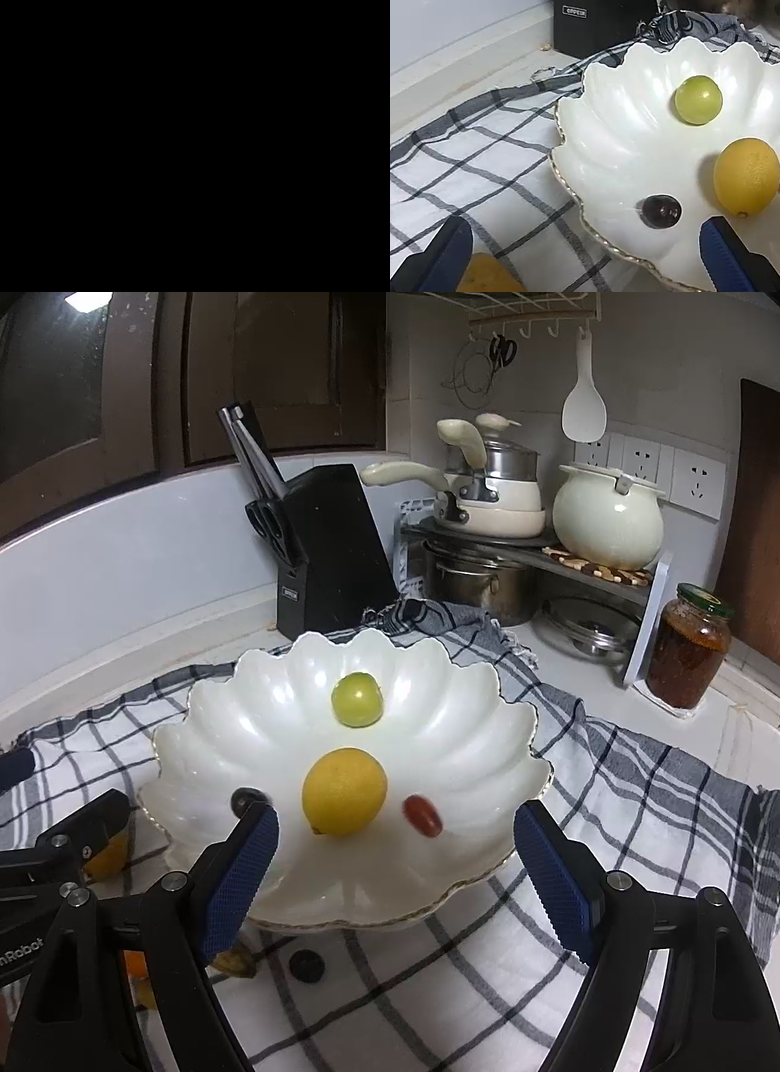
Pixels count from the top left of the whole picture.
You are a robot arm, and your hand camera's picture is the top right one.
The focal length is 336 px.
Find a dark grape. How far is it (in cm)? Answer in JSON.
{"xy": [661, 211], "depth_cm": 23.3}
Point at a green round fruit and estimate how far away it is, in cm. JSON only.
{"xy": [697, 99], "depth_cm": 31.0}
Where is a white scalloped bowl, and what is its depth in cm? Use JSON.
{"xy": [623, 142], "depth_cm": 31.3}
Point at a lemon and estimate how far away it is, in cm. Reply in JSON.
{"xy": [746, 176], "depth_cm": 22.0}
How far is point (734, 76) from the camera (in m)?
0.339
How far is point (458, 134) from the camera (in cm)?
35.5
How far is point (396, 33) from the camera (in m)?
0.346
